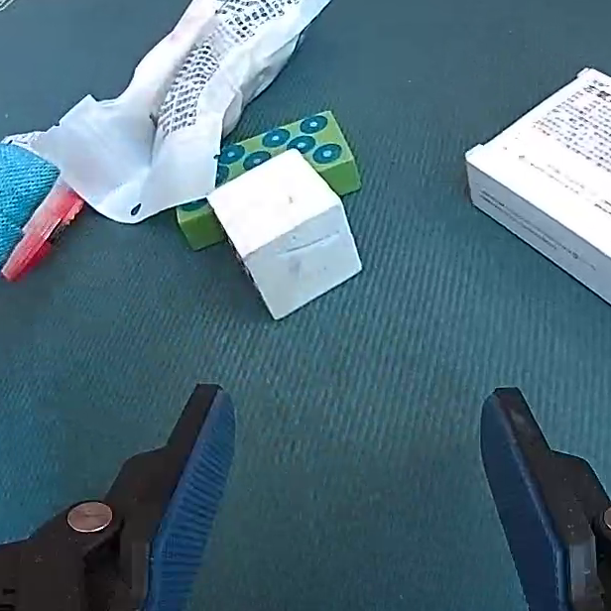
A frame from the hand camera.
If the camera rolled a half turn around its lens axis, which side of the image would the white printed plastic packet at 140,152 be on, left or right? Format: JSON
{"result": "right"}
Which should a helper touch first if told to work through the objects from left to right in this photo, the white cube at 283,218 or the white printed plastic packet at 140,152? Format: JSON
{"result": "the white printed plastic packet"}
